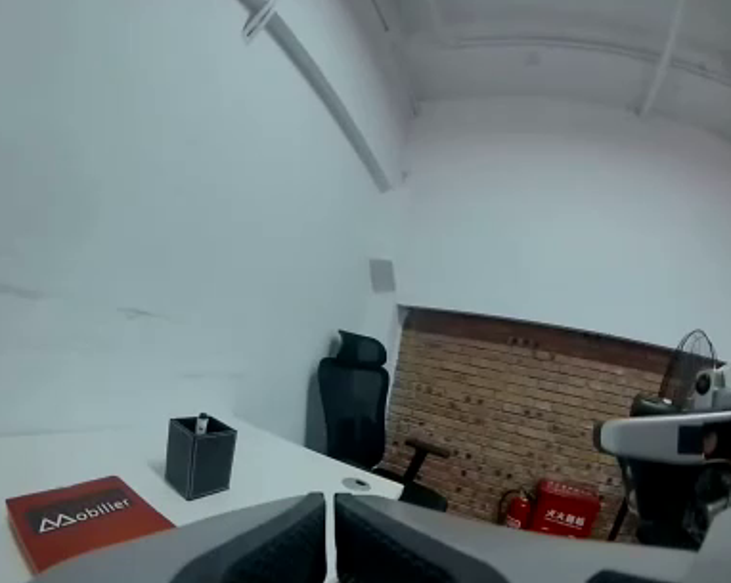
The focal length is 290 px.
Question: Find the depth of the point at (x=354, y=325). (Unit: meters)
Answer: Approximately 1.61 m.

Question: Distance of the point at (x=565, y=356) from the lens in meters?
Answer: Approximately 1.56 m.

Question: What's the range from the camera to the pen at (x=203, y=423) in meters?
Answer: Approximately 0.36 m.

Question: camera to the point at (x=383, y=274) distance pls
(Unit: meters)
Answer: Approximately 1.72 m.

